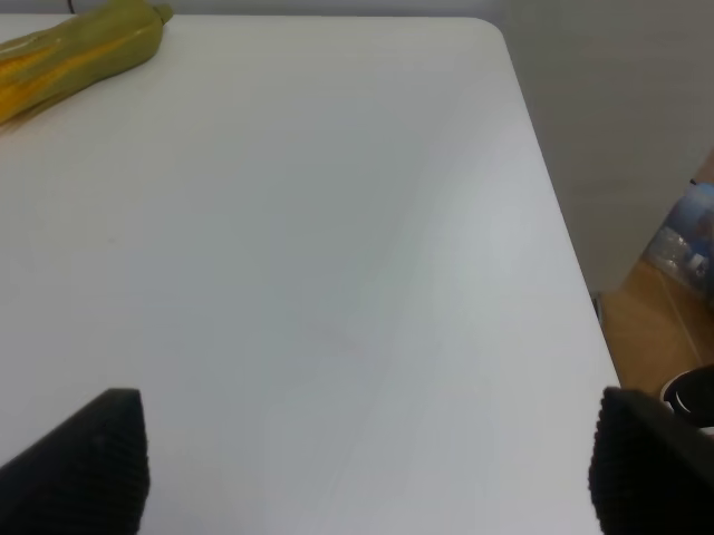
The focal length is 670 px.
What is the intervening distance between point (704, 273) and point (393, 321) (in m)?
1.358

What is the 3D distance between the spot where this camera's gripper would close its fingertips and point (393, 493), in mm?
224

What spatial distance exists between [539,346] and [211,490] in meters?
0.195

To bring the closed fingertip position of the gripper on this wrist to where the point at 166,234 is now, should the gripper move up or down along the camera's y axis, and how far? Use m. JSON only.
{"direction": "up", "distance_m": 0.055}

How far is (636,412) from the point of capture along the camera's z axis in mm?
107

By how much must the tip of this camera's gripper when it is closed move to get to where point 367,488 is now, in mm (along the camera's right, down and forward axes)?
(2, 76, 212)

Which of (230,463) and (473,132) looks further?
(473,132)

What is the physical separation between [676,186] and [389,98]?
28.18 inches

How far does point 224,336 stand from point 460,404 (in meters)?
0.138

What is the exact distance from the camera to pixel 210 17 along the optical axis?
0.603 m

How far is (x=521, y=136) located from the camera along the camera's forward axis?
506 millimetres

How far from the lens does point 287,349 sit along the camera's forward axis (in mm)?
382

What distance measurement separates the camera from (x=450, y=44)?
0.581 meters

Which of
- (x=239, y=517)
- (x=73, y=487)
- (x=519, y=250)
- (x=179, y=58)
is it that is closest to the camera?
(x=73, y=487)

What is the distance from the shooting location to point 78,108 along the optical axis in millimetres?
517

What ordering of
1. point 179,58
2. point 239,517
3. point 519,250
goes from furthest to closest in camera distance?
point 179,58
point 519,250
point 239,517

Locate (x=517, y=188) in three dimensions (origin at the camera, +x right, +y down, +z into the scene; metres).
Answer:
(0.113, -0.057, 0.468)

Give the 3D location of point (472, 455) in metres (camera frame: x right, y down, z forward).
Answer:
(0.060, 0.093, 0.343)

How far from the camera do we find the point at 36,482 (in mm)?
85

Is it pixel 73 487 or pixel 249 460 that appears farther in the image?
pixel 249 460

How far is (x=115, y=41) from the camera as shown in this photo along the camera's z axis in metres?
0.514

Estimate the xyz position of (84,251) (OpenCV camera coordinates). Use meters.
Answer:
(-0.170, -0.013, 0.427)

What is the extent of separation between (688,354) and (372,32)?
3.775 ft

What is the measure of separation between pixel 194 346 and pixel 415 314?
129 millimetres

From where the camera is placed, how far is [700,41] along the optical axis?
824mm

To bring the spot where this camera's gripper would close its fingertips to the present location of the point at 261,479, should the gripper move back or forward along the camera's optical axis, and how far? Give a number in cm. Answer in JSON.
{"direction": "forward", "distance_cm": 21.4}

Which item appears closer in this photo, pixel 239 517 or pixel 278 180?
pixel 239 517
